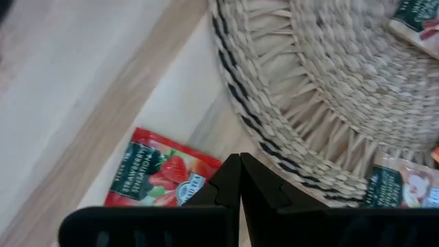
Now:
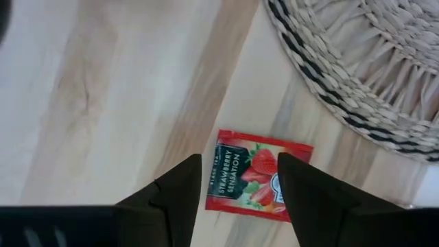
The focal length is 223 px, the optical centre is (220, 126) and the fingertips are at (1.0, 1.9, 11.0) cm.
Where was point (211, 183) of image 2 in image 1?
[116, 179]
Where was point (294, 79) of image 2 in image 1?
[221, 95]
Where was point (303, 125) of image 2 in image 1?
[222, 141]
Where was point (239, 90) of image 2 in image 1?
[166, 94]
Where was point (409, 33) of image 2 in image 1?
[330, 80]
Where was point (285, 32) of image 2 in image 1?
[221, 49]
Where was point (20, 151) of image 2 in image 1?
out of view
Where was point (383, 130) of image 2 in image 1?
[292, 162]
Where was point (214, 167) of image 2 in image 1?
[123, 164]
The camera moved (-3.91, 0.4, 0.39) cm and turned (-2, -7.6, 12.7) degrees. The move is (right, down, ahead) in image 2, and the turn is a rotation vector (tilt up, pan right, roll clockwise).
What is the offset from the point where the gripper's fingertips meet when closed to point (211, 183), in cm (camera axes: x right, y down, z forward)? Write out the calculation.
Same point in image 1: (116, 179)
Lens distortion: small
With the camera's turn undone = (116, 179) rotated by (2, 7.6, -12.7) degrees = (163, 186)
Parallax in x = 163 - 211 = -48 px
Pixels from centre = 163 - 220 = -57 px
Depth = (focal length × move right - pixels from centre × move ahead) / parallax = (223 × (-3.91) - (-57) × 0.39) / (-48) = (-871.93 - (-22.23)) / (-48) = -849.7 / (-48) = 17.7 cm
Right of the camera = (x - centre x) × depth / focal length = (211 - 220) × 17.7 / 223 = -0.7 cm
Down from the camera = (y - centre y) × depth / focal length = (183 - 126) × 17.7 / 223 = 4.5 cm
Offset = (right, down, depth) - fingertips = (-0.7, 4.5, 17.7) - (1.0, 1.9, 11.0) = (-1.7, 2.6, 6.7) cm
Would closing now pinch that exact spot? no
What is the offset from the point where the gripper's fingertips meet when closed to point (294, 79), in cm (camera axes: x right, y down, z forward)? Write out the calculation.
Same point in image 1: (221, 95)
Lens distortion: small
With the camera's turn undone = (221, 95) rotated by (2, 7.6, -12.7) degrees = (243, 84)
Parallax in x = 243 - 294 = -51 px
Pixels from centre = 243 - 220 = 23 px
Depth = (focal length × move right - pixels from centre × move ahead) / parallax = (223 × (-3.91) - 23 × 0.39) / (-51) = (-871.93 - 8.97) / (-51) = -880.9 / (-51) = 17.3 cm
Right of the camera = (x - centre x) × depth / focal length = (294 - 220) × 17.3 / 223 = 5.7 cm
Down from the camera = (y - centre y) × depth / focal length = (79 - 126) × 17.3 / 223 = -3.6 cm
Offset = (right, down, depth) - fingertips = (5.7, -3.6, 17.3) - (1.0, 1.9, 11.0) = (4.7, -5.5, 6.3) cm
Would closing now pinch that exact spot? no
